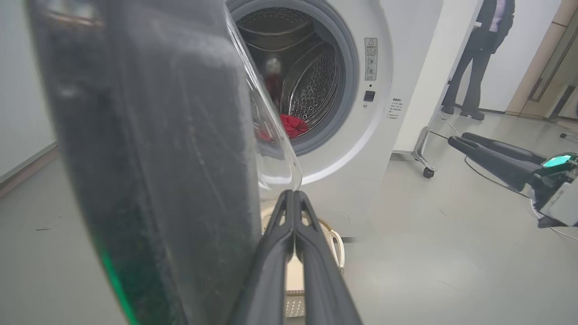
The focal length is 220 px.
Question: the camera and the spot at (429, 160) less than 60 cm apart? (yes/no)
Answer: No.

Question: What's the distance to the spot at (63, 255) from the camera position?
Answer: 52.4 cm.

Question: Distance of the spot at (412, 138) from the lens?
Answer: 115.5 cm.

